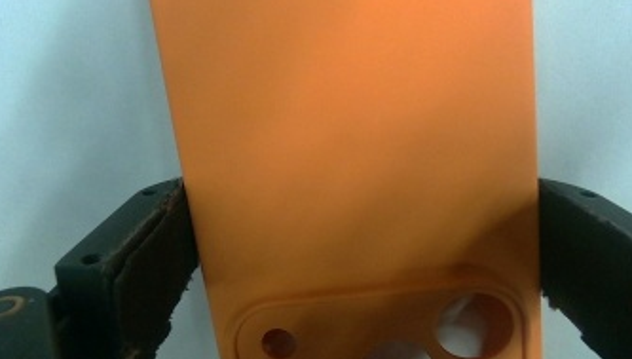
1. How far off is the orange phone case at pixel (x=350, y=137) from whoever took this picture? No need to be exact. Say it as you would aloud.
eight centimetres
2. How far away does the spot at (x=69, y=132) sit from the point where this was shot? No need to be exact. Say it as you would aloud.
ten centimetres
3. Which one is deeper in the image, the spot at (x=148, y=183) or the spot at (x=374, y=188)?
the spot at (x=148, y=183)
